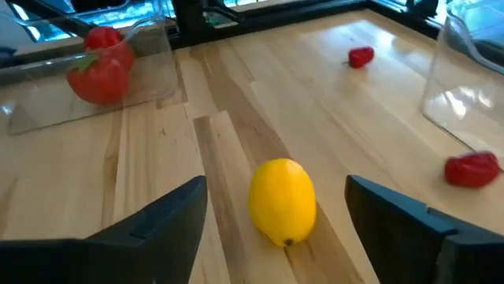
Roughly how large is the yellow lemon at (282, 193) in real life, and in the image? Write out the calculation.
Physical size ≈ 6.4 cm
Edge pixels: (282, 158), (282, 245)
Apparent size = 245 − 158 = 87 px
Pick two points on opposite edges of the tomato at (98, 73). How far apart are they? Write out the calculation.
Physical size ≈ 6.0 cm
Edge pixels: (98, 56), (98, 103)
Apparent size = 103 − 56 = 47 px
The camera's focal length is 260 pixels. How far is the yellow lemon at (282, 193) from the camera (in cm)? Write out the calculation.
Distance from the camera = focal length × physical size / apparent size = 260 × 6.4 / 87 = 19.1 cm
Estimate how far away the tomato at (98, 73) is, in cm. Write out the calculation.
Distance from the camera = focal length × physical size / apparent size = 260 × 6.0 / 47 = 33.2 cm
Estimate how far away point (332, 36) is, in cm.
45.7
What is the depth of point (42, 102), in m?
0.328
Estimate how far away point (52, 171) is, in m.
0.273
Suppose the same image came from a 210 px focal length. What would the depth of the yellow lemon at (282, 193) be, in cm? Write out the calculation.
Distance from the camera = focal length × physical size / apparent size = 210 × 6.4 / 87 = 15.4 cm
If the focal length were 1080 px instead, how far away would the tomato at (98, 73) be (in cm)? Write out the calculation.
Distance from the camera = focal length × physical size / apparent size = 1080 × 6.0 / 47 = 137.9 cm
